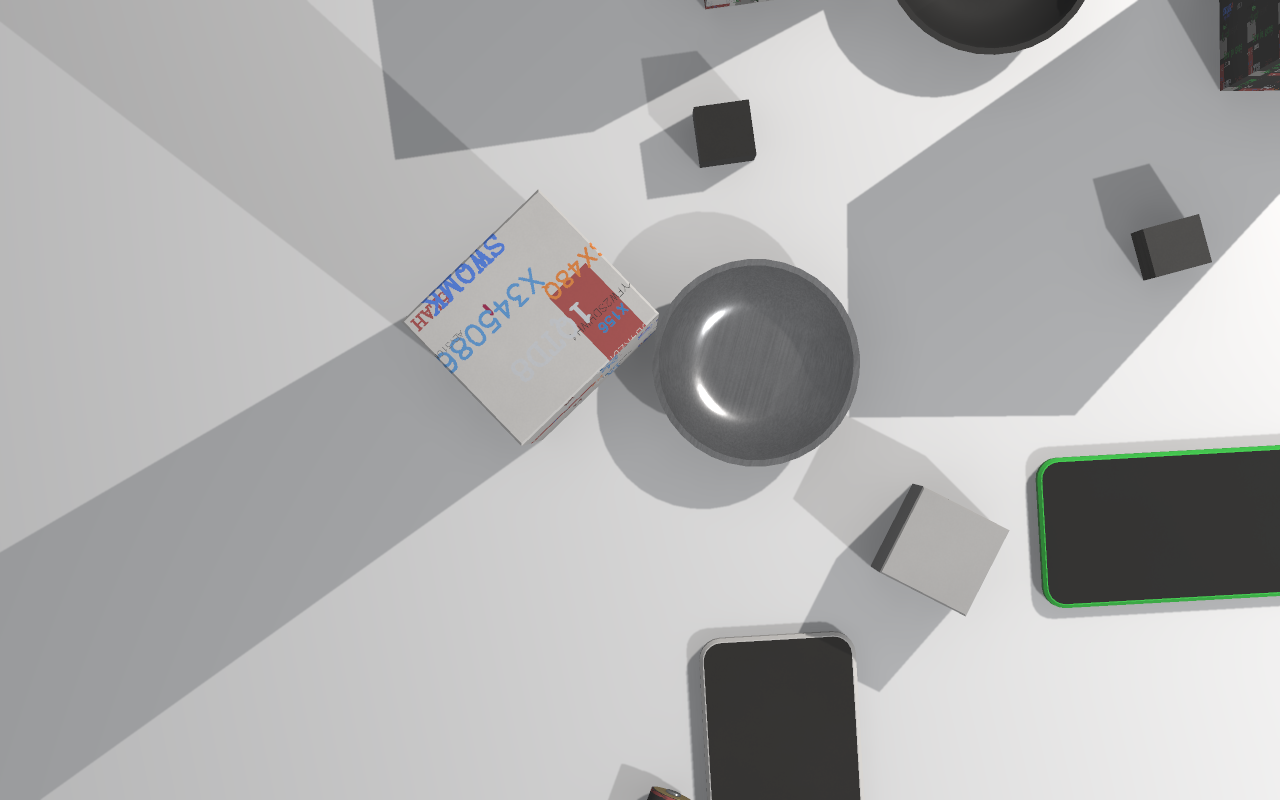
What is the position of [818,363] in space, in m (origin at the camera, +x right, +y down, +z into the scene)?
(0.083, -0.017, 1.097)

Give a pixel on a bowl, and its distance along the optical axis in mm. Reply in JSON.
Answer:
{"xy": [756, 362], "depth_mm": 1100}

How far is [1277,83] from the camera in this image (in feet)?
3.540

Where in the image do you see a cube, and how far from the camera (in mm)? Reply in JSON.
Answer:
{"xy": [939, 548], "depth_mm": 1060}

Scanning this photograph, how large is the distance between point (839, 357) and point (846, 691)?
156mm

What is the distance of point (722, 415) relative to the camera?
1098 millimetres

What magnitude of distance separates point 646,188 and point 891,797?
1.011ft

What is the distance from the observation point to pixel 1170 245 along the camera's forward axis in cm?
107.7

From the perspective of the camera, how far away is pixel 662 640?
1.103 meters

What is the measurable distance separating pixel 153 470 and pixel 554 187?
0.231 meters

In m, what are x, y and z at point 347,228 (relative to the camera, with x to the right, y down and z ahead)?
(-0.137, -0.081, 1.104)

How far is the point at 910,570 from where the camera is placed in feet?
3.476

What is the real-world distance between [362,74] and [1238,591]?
47.6 centimetres

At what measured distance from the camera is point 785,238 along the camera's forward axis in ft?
3.622

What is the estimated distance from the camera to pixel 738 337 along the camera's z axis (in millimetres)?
1100

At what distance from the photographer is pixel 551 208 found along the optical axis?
2.971 ft
